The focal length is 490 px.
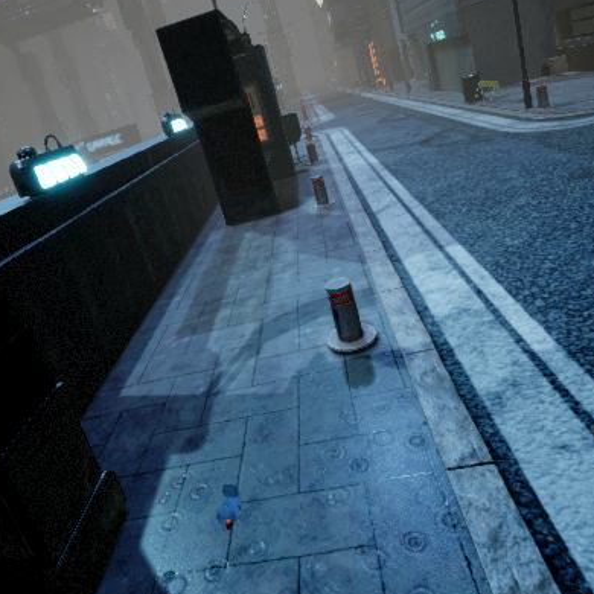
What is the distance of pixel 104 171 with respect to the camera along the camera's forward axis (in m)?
6.37

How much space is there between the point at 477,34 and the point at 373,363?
16.8m

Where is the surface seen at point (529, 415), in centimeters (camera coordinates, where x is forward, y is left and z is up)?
(341, -145, -71)

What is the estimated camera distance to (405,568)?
8.85ft

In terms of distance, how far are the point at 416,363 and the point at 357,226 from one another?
3.85 meters

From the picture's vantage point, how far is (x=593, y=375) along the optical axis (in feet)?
11.8

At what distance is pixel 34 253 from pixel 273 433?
2.69 m

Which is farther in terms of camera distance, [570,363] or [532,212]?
[532,212]

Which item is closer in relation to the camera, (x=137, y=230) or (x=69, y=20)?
(x=137, y=230)

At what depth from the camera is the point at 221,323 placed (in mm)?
5727

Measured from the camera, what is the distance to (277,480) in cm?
340

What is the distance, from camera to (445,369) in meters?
3.98

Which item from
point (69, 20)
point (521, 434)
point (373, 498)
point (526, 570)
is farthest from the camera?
point (69, 20)

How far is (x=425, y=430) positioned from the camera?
3.49m

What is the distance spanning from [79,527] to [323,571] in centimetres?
141

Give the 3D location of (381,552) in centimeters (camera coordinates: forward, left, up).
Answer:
(280, -42, -129)

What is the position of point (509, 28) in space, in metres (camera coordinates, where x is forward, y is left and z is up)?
(16.64, -7.39, 9.47)

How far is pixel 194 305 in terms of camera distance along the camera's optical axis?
253 inches

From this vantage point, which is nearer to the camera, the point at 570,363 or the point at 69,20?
the point at 570,363

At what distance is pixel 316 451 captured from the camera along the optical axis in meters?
3.55

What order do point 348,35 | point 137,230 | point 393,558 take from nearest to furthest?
point 393,558, point 137,230, point 348,35

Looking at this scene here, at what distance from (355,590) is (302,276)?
4119 mm

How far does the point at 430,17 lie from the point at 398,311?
19.4 metres
